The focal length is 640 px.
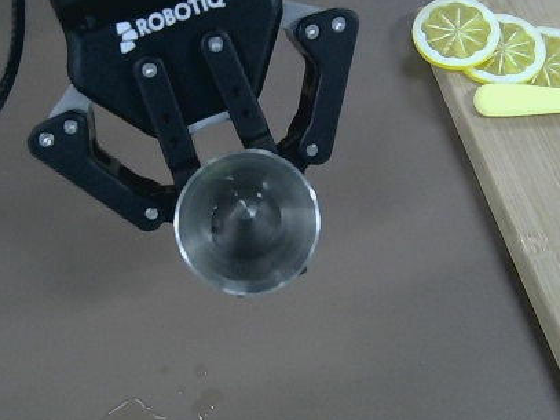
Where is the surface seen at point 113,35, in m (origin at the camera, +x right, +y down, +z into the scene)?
(-0.058, -0.061, 0.222)

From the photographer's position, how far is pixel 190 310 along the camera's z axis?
0.392 metres

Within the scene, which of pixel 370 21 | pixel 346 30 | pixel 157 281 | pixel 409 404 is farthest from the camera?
pixel 370 21

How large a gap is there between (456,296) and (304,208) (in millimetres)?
214

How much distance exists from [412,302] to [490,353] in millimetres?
55

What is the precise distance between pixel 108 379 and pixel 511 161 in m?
0.287

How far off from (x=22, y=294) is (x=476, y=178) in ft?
0.995

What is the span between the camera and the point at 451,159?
434 millimetres

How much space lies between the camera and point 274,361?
0.381 meters

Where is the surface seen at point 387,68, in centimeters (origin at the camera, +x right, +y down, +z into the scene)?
(7.6, -10.1, 46.0)

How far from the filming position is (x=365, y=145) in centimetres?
43.6

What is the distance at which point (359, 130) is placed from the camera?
17.34 inches

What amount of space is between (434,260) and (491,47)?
0.149m

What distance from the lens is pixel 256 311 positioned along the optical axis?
0.392m

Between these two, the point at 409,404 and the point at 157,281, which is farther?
the point at 157,281

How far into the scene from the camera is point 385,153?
0.434m

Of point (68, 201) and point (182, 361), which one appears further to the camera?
point (68, 201)

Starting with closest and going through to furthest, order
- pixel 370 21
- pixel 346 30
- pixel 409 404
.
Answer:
pixel 346 30
pixel 409 404
pixel 370 21

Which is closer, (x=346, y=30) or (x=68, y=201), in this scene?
(x=346, y=30)

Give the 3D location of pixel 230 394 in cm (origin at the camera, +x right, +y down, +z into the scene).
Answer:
(-2.9, 11.0, 37.3)

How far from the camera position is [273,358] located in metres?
0.382

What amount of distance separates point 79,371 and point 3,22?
264 mm

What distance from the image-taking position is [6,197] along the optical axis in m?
0.417
